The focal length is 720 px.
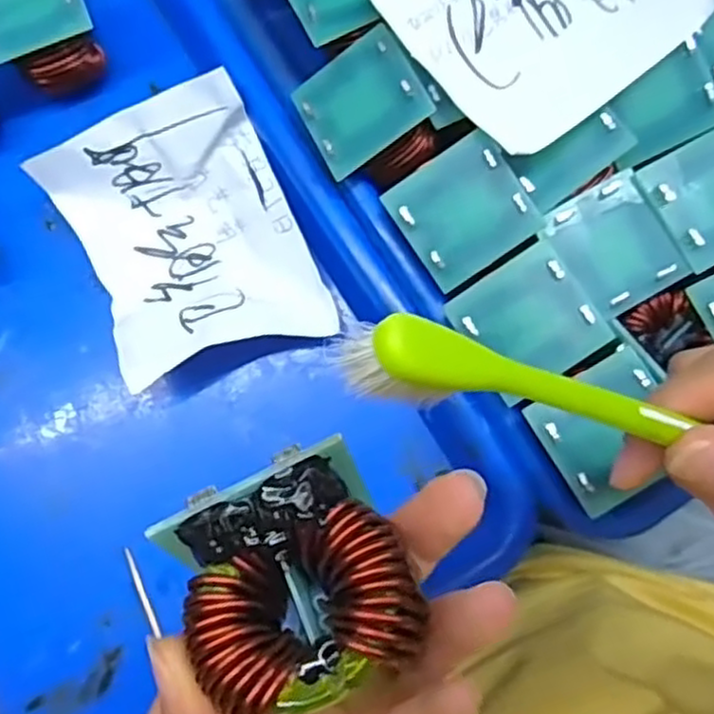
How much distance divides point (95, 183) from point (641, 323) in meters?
0.233

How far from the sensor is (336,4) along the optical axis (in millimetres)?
279

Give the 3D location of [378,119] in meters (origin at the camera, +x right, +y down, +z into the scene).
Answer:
(0.009, -0.092, 0.272)

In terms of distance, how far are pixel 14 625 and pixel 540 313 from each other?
10.13 inches

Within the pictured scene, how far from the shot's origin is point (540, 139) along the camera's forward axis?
25.2cm

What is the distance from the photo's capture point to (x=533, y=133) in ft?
0.835

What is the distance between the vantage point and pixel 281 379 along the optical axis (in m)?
0.315

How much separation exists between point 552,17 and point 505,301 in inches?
4.40

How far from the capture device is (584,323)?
258mm

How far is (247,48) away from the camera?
0.303 metres

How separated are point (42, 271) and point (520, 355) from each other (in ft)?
0.698

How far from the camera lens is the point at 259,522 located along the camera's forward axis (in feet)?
0.506

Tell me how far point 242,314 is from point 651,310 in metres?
0.162

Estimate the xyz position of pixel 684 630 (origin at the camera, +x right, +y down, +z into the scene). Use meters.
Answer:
(0.155, 0.127, 0.343)

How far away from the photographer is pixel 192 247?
32.1cm

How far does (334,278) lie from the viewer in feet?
0.972

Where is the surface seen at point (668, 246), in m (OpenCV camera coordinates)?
(0.118, -0.043, 0.266)
